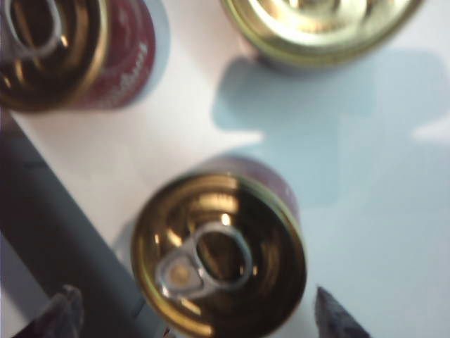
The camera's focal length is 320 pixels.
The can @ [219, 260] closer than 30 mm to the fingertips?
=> Yes.
